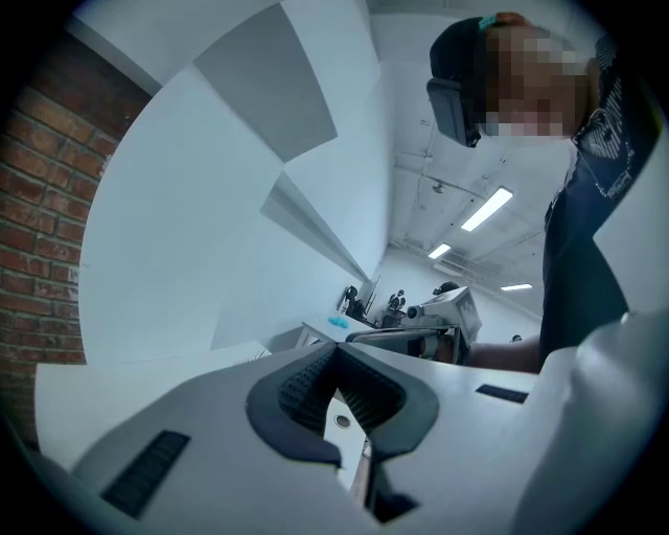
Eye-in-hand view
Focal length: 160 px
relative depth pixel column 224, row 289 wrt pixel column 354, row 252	-1.13 m
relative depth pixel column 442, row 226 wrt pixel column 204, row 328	2.48 m
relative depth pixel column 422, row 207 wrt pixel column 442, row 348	2.47 m
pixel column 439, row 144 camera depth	1.36 m
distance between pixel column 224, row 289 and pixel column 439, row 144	2.36 m
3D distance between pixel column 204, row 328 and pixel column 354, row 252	1.35 m
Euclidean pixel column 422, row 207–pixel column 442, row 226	0.68 m
